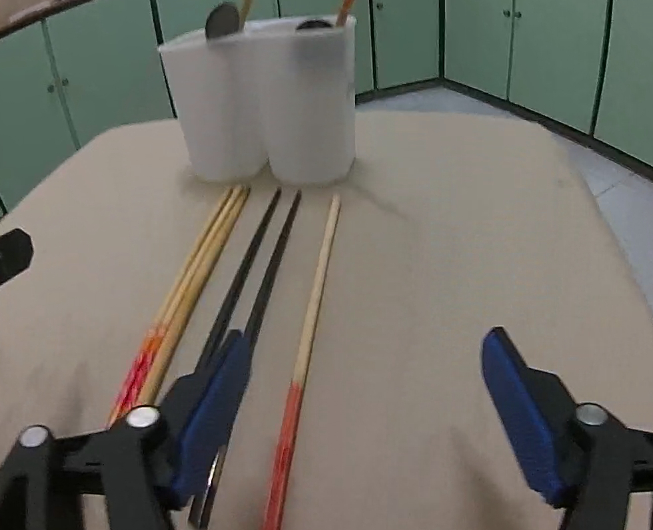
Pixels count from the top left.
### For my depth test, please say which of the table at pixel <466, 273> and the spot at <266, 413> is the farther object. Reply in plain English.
My answer is the table at pixel <466, 273>.

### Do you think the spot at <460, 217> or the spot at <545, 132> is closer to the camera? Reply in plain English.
The spot at <460, 217> is in front.

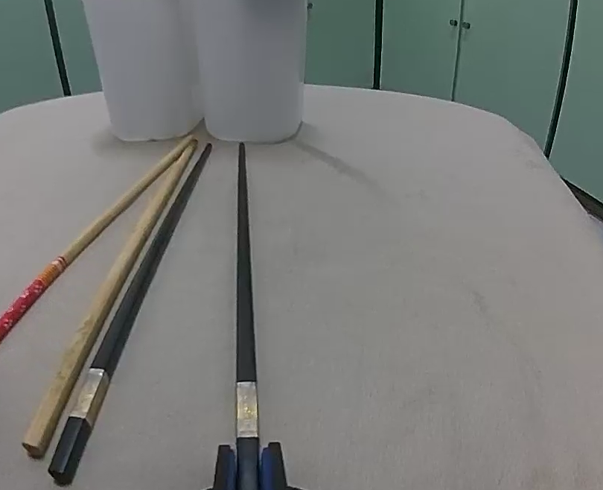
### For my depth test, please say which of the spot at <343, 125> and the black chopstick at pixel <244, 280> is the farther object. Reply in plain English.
My answer is the spot at <343, 125>.

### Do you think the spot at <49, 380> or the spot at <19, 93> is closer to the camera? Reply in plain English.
The spot at <49, 380> is in front.

